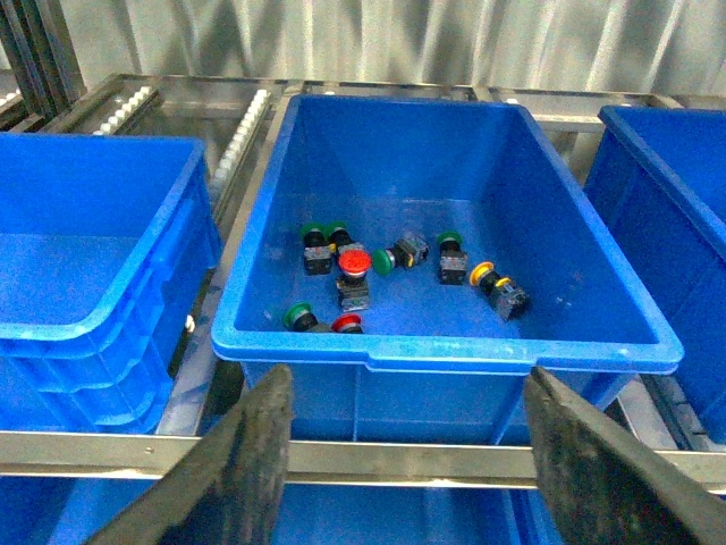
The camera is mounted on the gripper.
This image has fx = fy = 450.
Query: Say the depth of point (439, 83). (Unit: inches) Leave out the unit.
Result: 46.0
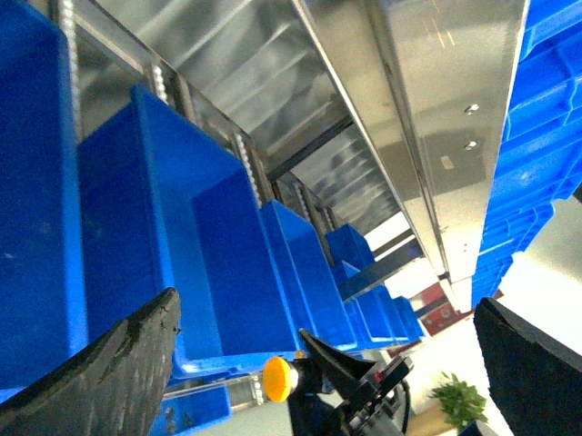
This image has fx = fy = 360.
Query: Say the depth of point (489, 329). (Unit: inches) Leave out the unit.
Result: 3.7
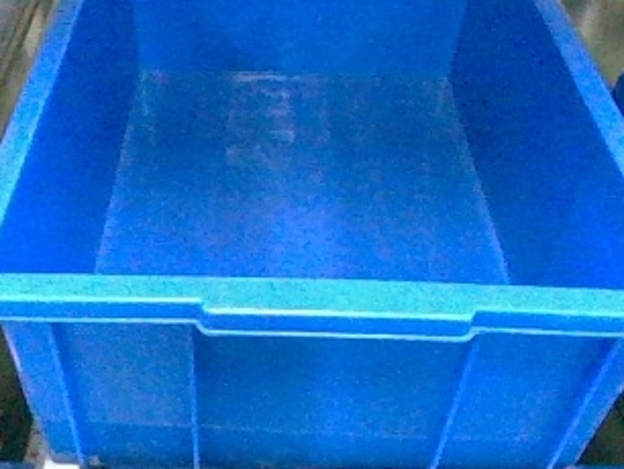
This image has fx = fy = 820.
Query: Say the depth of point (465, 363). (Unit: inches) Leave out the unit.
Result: 16.4
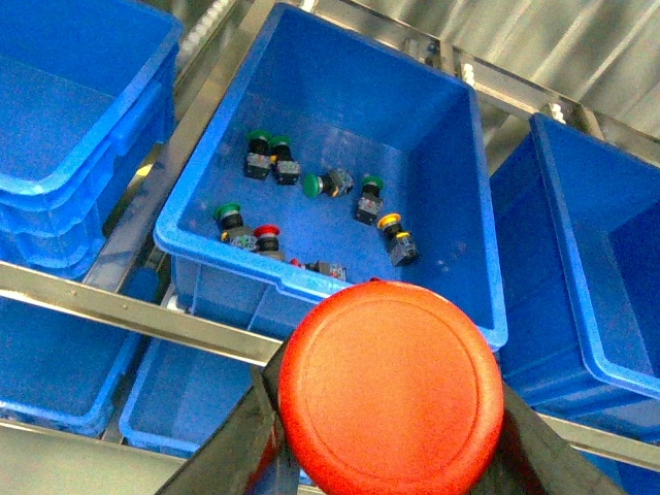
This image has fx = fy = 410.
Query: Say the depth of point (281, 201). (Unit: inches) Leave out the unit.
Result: 24.3
